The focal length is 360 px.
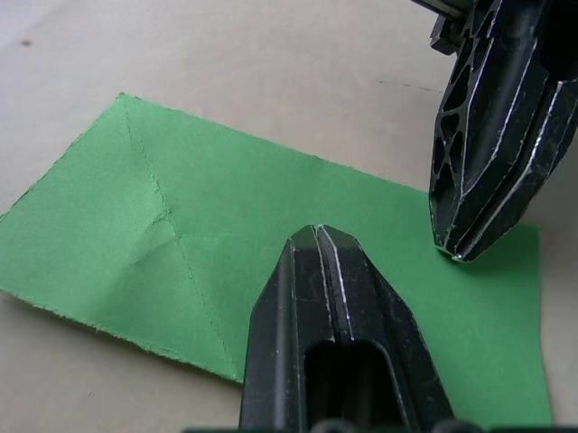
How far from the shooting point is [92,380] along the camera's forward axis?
79mm

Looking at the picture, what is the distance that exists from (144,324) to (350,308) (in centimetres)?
5.0

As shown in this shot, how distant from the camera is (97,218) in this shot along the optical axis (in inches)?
3.81

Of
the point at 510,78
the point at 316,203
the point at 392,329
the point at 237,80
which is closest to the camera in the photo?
the point at 392,329

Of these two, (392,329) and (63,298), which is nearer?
(392,329)

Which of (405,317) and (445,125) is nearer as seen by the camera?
(405,317)

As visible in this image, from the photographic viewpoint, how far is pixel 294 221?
0.103 metres

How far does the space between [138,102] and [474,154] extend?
4.26 inches

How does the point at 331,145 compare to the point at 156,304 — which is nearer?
the point at 156,304

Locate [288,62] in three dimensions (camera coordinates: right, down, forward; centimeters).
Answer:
(0.0, -6.4, 14.9)

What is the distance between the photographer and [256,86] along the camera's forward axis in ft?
0.454

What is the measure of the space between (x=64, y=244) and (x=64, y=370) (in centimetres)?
3.1

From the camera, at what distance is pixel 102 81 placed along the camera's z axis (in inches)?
5.12

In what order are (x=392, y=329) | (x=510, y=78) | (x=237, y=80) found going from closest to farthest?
(x=392, y=329)
(x=510, y=78)
(x=237, y=80)

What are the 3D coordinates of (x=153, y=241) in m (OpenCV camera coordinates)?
(-0.035, 0.007, 0.093)

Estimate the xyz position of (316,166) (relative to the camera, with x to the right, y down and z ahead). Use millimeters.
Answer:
(9, -16, 117)

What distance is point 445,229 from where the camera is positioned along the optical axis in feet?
0.303

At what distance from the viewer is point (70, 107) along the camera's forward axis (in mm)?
121

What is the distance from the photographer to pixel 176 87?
0.132 m

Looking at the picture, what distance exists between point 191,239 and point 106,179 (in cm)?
3.4

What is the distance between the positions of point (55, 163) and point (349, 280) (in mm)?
95

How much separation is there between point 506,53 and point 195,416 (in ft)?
0.363

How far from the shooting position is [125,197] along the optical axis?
10.1cm
